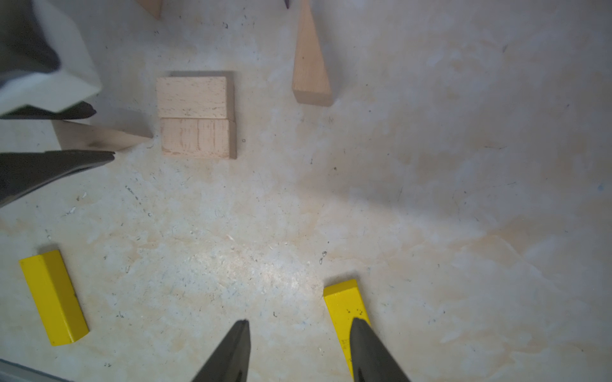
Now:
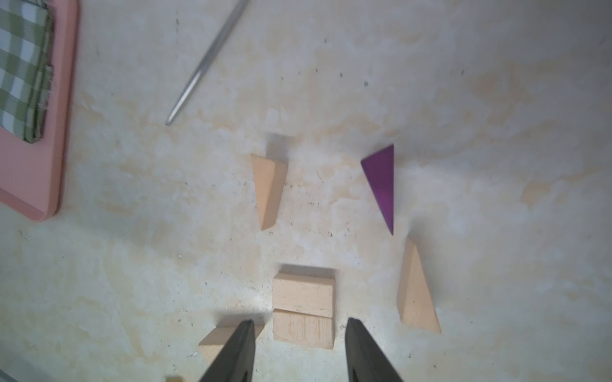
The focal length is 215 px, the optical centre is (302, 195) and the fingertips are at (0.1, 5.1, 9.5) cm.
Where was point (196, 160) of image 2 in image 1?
out of view
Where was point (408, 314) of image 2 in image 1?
[297, 75]
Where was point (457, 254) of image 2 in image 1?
[356, 31]
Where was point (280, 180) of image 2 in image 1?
out of view
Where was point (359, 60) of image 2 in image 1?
out of view
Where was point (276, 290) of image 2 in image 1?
[160, 93]
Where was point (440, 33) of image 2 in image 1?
out of view
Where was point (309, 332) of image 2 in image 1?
[203, 140]
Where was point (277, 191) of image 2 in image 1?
out of view
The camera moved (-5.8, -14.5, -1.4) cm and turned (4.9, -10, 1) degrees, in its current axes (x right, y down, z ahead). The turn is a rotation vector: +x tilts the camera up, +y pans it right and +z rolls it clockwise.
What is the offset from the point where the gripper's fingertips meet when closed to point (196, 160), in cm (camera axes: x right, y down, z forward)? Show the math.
Match in image 1: out of view, so can't triangulate
Estimated depth ≈ 24.2 cm
Right of the camera ≈ -12.0 cm
Down from the camera ≈ -3.7 cm
Offset = (right, down, depth) - fingertips = (-12.0, -3.7, 24.2) - (0.1, 5.1, 9.5) = (-12.1, -8.8, 14.7) cm
Is that point where the fingertips would close? no
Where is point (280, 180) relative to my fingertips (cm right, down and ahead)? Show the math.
Match in image 1: out of view, so can't triangulate
Estimated depth ≈ 20.1 cm
Right of the camera = (x - centre x) * depth / focal length = (280 - 302) * 20.1 / 215 = -2.1 cm
Down from the camera = (y - centre y) * depth / focal length = (180 - 195) * 20.1 / 215 = -1.4 cm
Offset = (right, down, depth) - fingertips = (-2.1, -1.4, 20.1) - (0.1, 5.1, 9.5) = (-2.2, -6.5, 10.6) cm
Is that point where the fingertips would close? no
